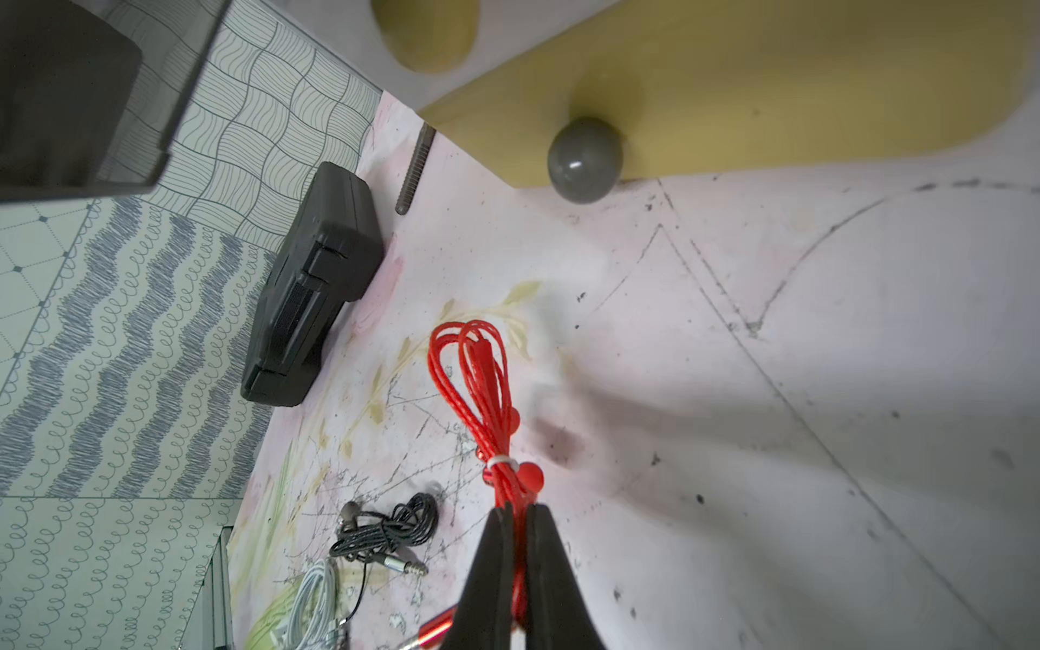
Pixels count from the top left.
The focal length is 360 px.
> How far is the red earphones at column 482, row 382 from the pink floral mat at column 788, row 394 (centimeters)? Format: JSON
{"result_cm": 9.2}
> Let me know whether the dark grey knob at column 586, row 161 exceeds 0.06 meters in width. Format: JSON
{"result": false}
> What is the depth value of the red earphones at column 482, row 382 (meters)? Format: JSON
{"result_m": 0.125}
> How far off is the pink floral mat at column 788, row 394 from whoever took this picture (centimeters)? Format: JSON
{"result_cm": 10.4}
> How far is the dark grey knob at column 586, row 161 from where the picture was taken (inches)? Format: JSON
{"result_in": 5.1}
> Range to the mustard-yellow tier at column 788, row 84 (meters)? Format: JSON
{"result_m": 0.091}
